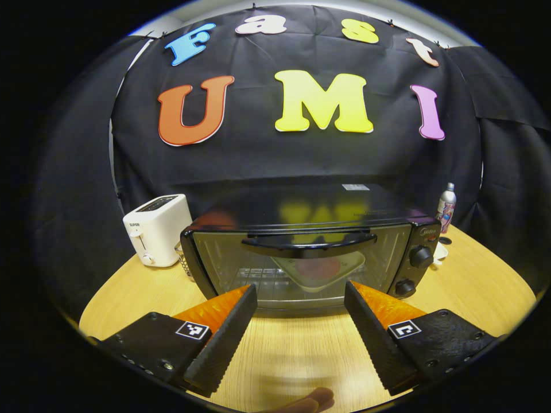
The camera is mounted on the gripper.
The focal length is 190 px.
- the white toaster at (158,229) depth from viewpoint: 34.2 centimetres.
- Euclidean the black electric oven at (310,252)–the spot at pixel (342,320): 18.3 centimetres.
- nearest pick (the spot at pixel (342,320), the spot at pixel (385,134)): The spot at pixel (342,320).
- deeper of the spot at pixel (447,246) and the black electric oven at (310,252): The spot at pixel (447,246).
